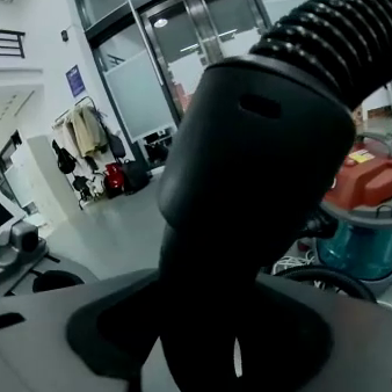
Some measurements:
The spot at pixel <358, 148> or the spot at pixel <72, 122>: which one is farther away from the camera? The spot at pixel <72, 122> is farther.
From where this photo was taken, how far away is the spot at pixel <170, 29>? The depth is 194 cm.
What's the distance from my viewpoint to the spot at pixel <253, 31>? Roughly 181 cm.
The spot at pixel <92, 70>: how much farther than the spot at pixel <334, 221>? The spot at pixel <92, 70> is 171 cm farther back.
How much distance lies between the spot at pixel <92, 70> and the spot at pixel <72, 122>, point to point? roughly 91 cm
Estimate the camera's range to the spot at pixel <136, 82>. Its depth is about 239 cm.
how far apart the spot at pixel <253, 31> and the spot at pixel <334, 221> My estimate is 278 cm.
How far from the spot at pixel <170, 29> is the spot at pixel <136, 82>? Approximately 97 cm.
